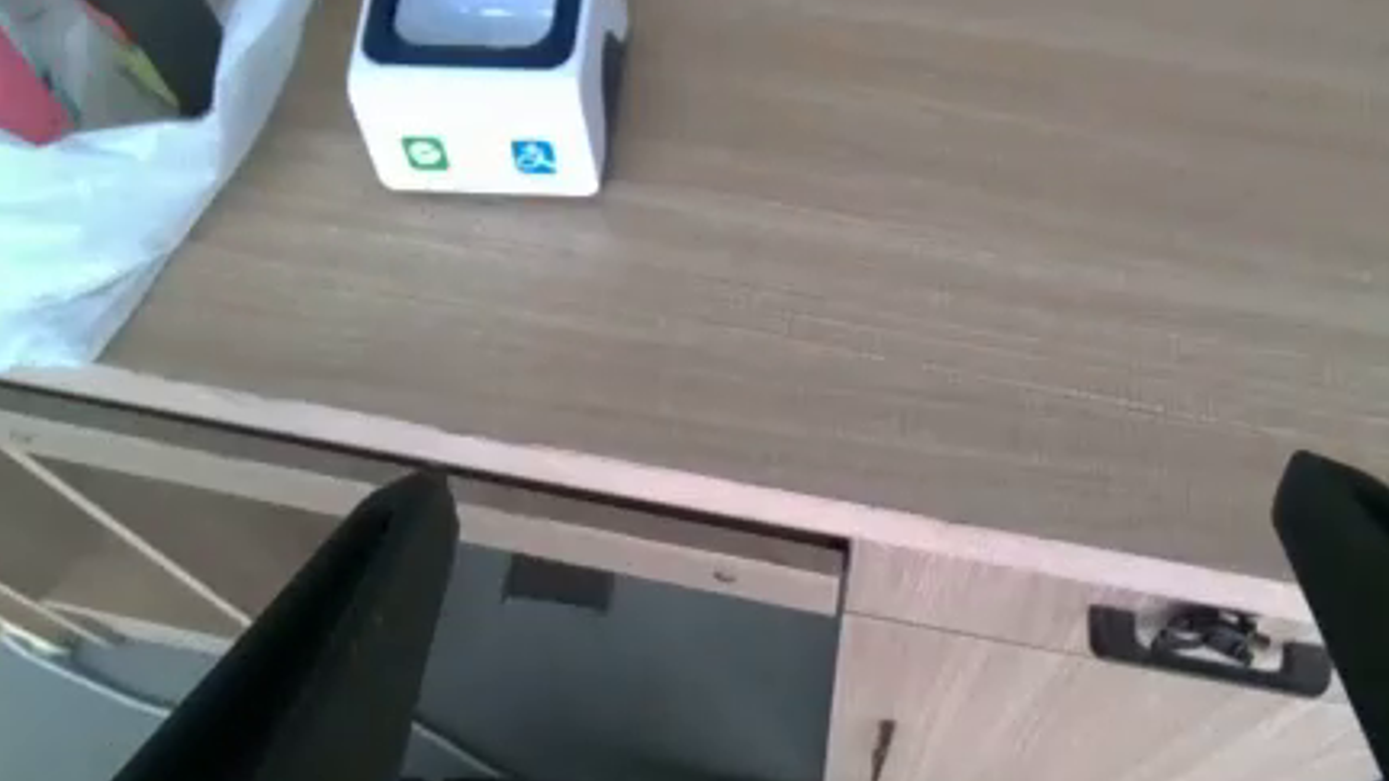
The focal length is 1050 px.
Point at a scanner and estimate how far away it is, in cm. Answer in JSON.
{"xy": [490, 78], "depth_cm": 41.6}
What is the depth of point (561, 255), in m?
0.452
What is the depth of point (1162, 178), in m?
0.471
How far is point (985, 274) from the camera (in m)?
0.448
